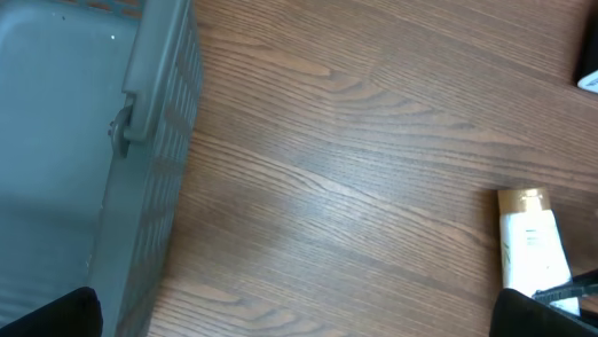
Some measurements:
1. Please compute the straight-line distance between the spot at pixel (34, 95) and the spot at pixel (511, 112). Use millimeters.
~552 mm.
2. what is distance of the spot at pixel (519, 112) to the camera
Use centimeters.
~46.2 cm.
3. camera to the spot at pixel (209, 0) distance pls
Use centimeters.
~43.5 cm.
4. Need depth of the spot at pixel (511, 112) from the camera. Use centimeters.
~46.1 cm.
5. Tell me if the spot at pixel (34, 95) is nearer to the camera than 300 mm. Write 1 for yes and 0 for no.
0
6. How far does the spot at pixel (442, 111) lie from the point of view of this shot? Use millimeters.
~453 mm.
